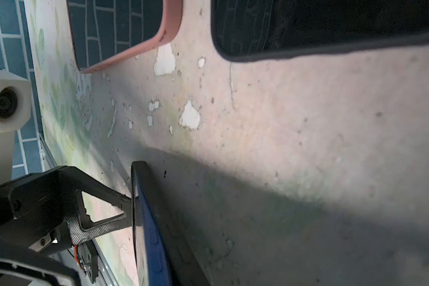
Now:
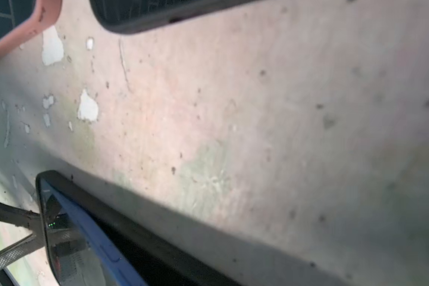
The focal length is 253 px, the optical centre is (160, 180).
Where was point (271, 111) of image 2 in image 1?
[382, 151]
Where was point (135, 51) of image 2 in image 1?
[245, 75]
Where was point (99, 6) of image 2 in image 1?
[218, 33]
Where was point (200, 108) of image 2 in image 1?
[303, 135]
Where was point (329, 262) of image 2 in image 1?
out of view
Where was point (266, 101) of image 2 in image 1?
[379, 141]
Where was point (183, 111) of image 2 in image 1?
[286, 135]
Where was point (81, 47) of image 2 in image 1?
[193, 64]
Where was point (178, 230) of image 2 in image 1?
[263, 239]
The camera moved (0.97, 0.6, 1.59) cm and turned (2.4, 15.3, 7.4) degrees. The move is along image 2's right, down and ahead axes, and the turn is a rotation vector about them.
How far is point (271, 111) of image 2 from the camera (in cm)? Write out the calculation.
Same point in image 1: (382, 151)
Lens distortion: small
Without the rotation = (382, 151) rotated by (-2.4, -15.3, -7.4) degrees = (279, 146)
Shift in y = 146 - 111 = 35 px
Pixels from centre = 146 - 180 = -34 px
Depth = (focal length * move down - pixels from centre * move ahead) / shift = (253 * 0.6 - (-34) * 1.59) / 35 = (151.8 - (-54.06)) / 35 = 205.86 / 35 = 5.9 cm
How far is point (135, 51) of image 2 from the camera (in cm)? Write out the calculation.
Same point in image 1: (245, 75)
Lens distortion: small, but non-square pixels can throw off triangulation
Estimated depth ~ 8.8 cm
